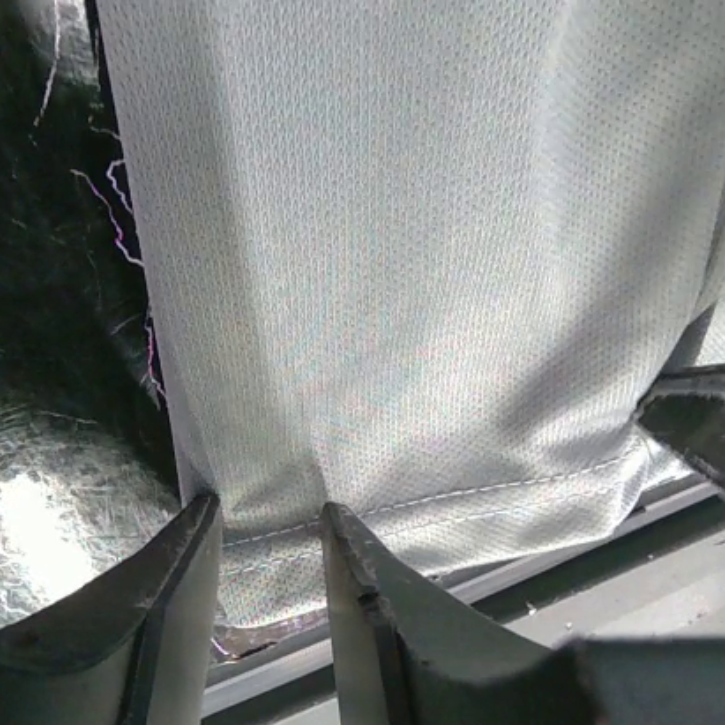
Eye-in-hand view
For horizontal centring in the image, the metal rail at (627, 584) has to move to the left.
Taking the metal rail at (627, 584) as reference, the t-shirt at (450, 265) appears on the left side in the photo.
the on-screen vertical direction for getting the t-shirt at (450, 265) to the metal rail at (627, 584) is down
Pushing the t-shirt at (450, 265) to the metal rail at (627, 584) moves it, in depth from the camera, farther
